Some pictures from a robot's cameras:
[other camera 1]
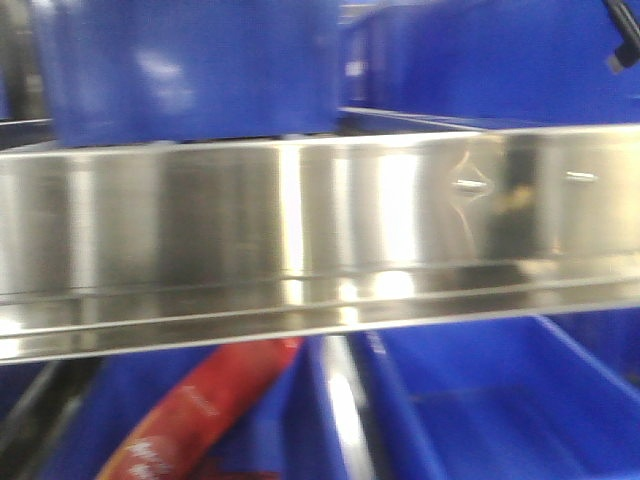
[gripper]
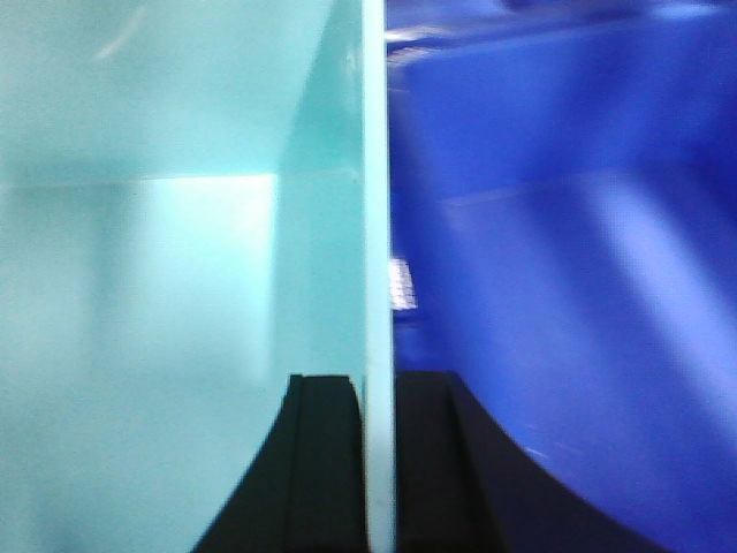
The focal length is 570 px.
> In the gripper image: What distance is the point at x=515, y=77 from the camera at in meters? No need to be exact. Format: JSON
{"answer_m": 0.44}
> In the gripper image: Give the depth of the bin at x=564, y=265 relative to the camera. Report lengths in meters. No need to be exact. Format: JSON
{"answer_m": 0.49}
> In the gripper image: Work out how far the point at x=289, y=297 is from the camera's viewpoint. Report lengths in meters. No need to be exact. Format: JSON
{"answer_m": 0.22}
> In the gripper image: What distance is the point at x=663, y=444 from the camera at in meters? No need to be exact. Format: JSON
{"answer_m": 0.39}
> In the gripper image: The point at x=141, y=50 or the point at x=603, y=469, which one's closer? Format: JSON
{"answer": "point at x=141, y=50"}
